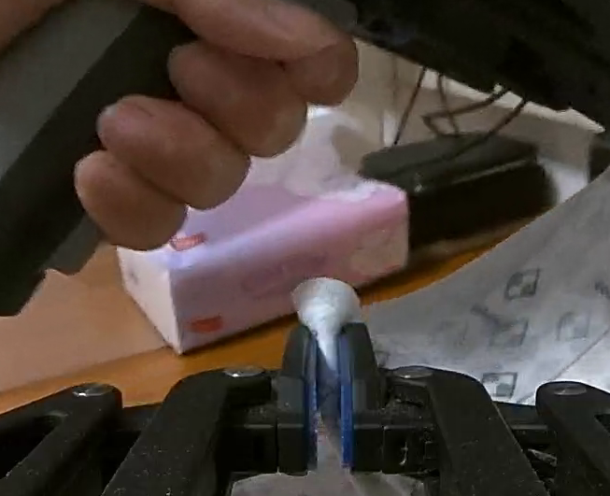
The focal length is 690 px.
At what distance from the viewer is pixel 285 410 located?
96 millimetres

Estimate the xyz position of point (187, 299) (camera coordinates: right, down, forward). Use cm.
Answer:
(-6.4, 2.8, 37.6)

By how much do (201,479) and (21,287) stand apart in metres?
0.10

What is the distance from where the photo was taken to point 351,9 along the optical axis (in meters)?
0.14

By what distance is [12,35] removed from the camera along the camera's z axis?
0.465 ft

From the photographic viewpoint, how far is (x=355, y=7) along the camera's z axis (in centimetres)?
14.5

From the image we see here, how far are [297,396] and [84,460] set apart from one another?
0.111 feet

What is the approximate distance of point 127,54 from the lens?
0.14m

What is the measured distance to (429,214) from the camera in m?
0.48

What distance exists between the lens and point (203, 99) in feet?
0.48

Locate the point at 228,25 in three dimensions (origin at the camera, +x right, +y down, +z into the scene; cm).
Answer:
(-1.6, -4.4, 13.5)

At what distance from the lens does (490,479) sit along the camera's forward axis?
7.0cm

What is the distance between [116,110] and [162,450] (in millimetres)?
88

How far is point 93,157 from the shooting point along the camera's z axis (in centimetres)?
14.6

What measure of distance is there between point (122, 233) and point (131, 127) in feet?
0.08

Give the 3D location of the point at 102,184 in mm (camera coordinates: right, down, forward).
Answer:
(-44, -13, 146)
